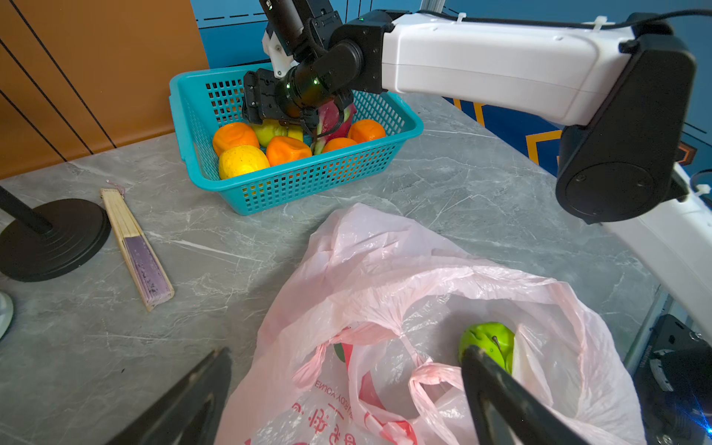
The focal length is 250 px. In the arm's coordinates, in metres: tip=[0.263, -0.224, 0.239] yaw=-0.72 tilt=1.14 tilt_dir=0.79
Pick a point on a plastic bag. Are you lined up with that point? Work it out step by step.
Plastic bag: pixel (357, 297)
Where the gripper would land if lowered straight down: (319, 405)
Error right in the image ≈ 0.016 m
Error up in the image ≈ 0.050 m
Image right, in the arm's axes = (cos(yaw), sin(yaw)) = (cos(-0.72), sin(-0.72)) = (0.752, -0.659)
Image up, in the arm's axes = (-sin(yaw), cos(yaw)) = (0.659, 0.752)
Move = error right · image right + error up · image up = 0.016 · (0.752, -0.659) + 0.050 · (0.659, 0.752) = (0.045, 0.027) m
Target = tip + move = (0.263, -0.224) + (0.045, 0.027) = (0.308, -0.197) m
Length of the move = √(0.045² + 0.027²) = 0.052 m
Lined up (within 0.02 m)? 0.052 ≥ 0.02, so no
